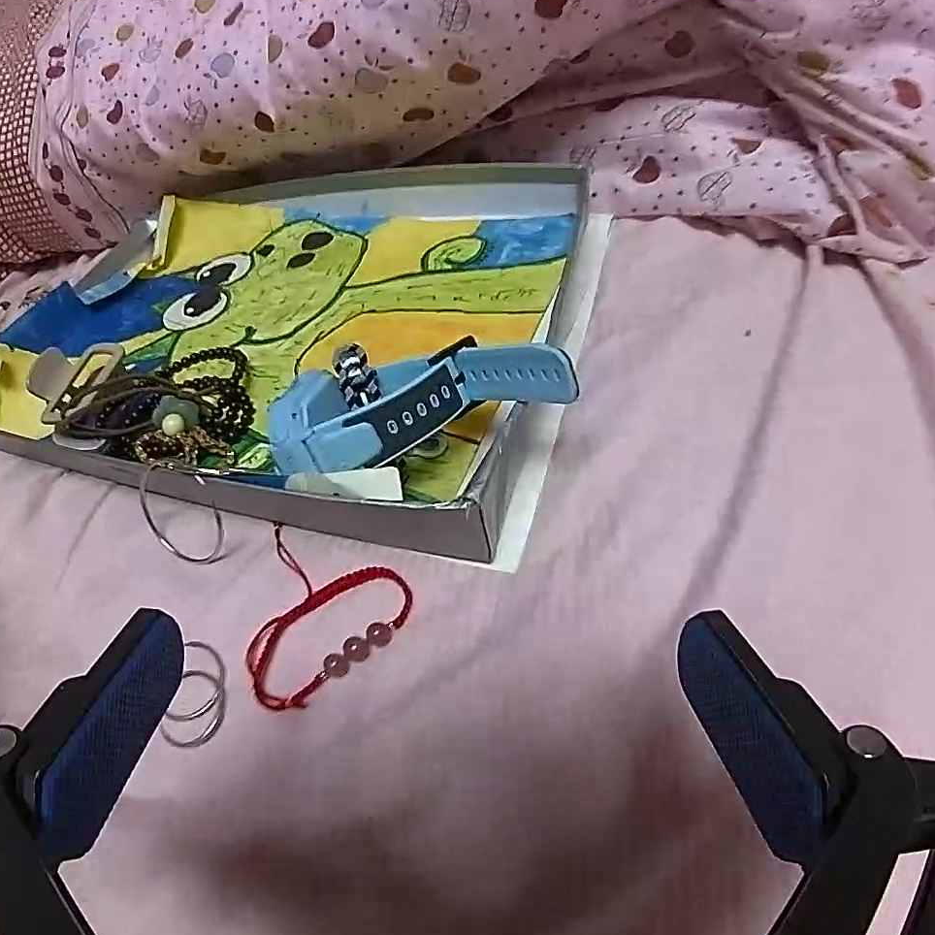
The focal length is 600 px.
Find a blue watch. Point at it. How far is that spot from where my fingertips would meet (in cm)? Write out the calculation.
Where the fingertips would meet: at (435, 609), depth: about 12.9 cm
Blue watch: at (313, 428), depth: about 19.5 cm
Forward = object depth - fingertip depth = 19.5 - 12.9 = 6.6 cm
Right of the fingertips: about -4.0 cm
Down from the fingertips: about -4.2 cm
Distance = sqrt(forward^2 + right^2 + down^2) = sqrt(6.6^2 + (-4.0)^2 + (-4.2)^2) = 8.8 cm
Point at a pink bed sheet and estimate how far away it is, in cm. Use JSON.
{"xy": [933, 480], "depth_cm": 15.6}
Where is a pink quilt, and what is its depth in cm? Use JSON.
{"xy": [691, 12], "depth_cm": 26.9}
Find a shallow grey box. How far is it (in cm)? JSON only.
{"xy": [459, 529], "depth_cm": 18.7}
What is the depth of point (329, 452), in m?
0.196
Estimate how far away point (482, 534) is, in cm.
18.8
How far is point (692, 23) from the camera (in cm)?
27.7
